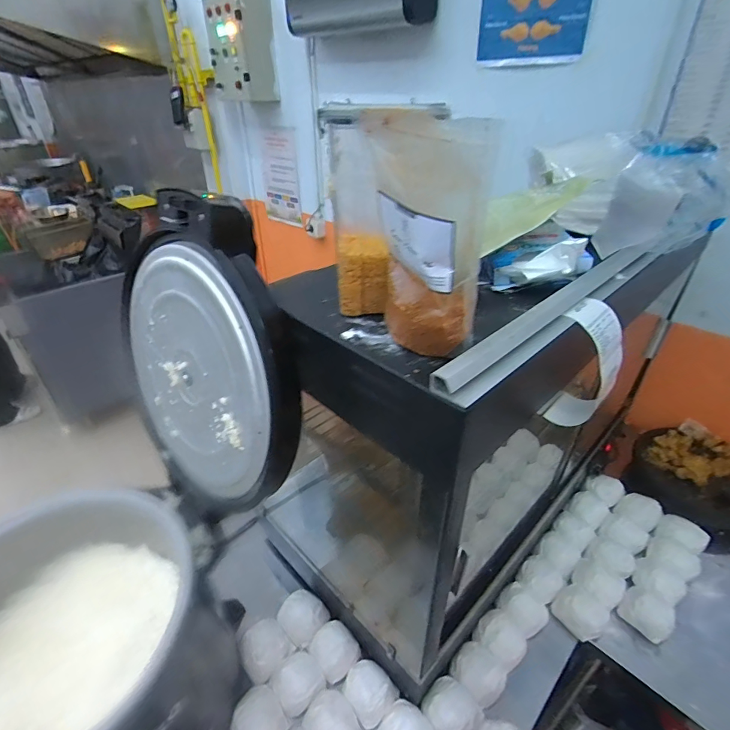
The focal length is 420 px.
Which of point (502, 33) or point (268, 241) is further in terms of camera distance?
point (268, 241)

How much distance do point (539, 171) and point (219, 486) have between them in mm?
693

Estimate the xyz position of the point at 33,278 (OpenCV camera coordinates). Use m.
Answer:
(-1.509, -0.394, 1.894)

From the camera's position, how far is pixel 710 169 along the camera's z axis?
1.650ft

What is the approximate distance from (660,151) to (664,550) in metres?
0.75

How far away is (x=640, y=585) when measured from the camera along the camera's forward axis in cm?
79.8

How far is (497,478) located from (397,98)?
1.31 meters

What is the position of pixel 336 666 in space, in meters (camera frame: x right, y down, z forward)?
(-0.049, 0.516, 0.712)

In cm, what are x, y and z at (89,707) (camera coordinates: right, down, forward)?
(-34.6, 43.1, 52.4)

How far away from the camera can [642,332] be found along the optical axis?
3.056 feet

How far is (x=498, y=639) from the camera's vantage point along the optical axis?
0.73m

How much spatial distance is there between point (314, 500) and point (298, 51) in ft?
5.20

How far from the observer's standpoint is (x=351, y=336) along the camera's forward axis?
409 millimetres

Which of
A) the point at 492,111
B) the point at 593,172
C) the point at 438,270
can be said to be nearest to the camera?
the point at 438,270

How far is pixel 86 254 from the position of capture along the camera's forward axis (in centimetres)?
221.8

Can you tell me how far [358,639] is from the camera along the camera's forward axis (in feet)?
2.40

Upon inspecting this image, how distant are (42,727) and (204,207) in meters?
0.65

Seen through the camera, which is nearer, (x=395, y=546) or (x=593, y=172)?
(x=593, y=172)

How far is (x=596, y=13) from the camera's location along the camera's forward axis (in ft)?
3.99

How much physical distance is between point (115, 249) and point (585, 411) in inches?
98.79

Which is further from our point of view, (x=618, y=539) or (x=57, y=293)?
(x=57, y=293)

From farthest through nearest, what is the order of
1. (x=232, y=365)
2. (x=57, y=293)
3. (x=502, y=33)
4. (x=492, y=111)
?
(x=57, y=293) → (x=492, y=111) → (x=502, y=33) → (x=232, y=365)

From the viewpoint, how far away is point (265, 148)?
1.95 meters
